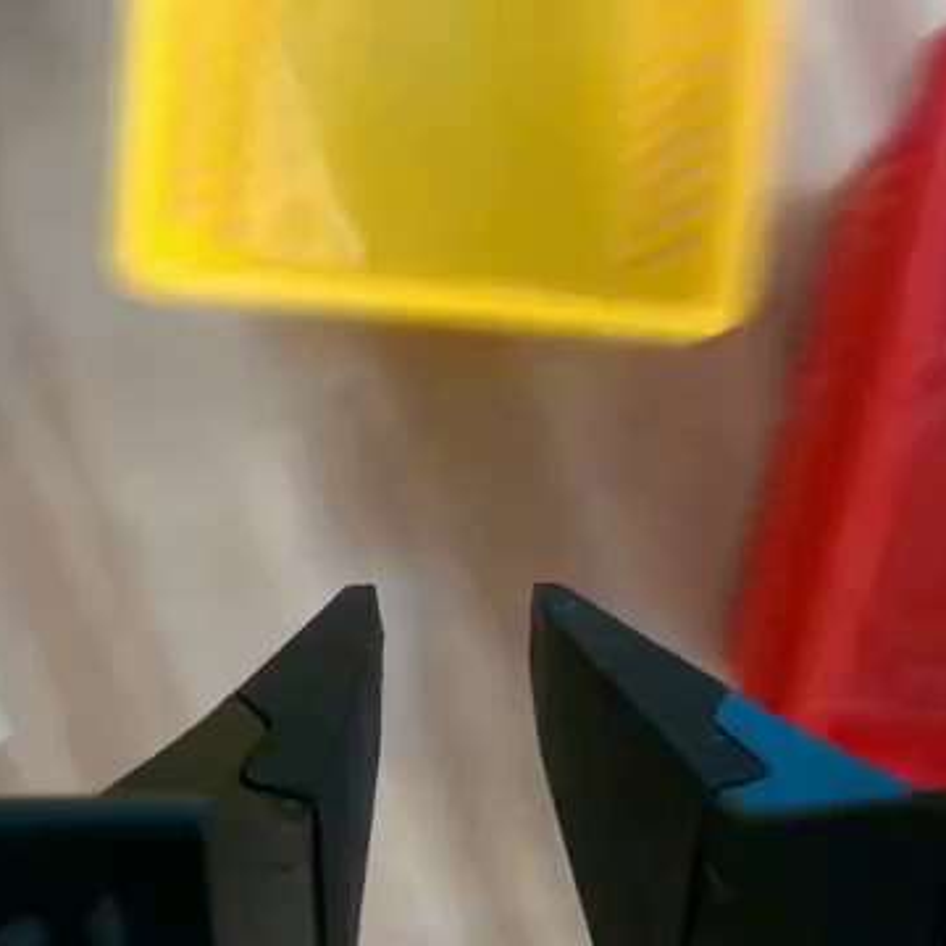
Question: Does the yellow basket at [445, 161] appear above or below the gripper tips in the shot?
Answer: The yellow basket at [445, 161] appears above the gripper tips in the shot.

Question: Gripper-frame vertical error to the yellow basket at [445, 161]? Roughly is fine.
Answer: For the arm to point straight at the yellow basket at [445, 161], its up/down shift in the end effector's frame is 5 cm up.

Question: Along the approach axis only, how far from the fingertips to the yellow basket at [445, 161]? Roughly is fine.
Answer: Projected onto the approach axis, the distance from the fingertips to the yellow basket at [445, 161] comes to 13 cm.

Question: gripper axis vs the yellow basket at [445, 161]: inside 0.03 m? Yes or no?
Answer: no

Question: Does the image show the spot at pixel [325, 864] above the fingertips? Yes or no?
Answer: No.

